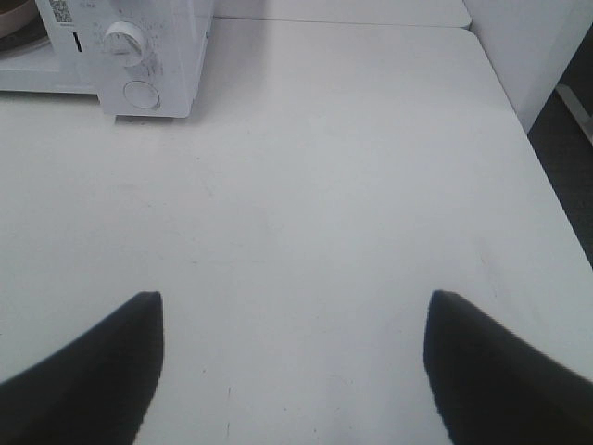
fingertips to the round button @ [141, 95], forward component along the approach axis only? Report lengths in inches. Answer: about 15.7 inches
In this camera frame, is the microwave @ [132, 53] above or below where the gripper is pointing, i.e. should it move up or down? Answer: up
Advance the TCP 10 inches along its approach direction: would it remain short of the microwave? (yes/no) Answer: yes
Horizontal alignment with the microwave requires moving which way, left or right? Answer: left
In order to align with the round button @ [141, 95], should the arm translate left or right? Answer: left
